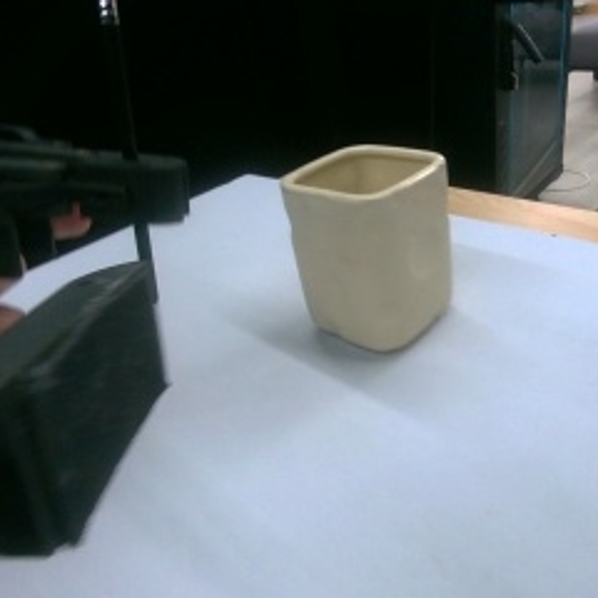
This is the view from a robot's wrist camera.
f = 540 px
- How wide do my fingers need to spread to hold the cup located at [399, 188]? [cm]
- I'd estimate 9.5 cm.
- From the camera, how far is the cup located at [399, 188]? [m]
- That's 0.290 m.
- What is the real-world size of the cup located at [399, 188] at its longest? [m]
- It measures roughly 0.136 m.
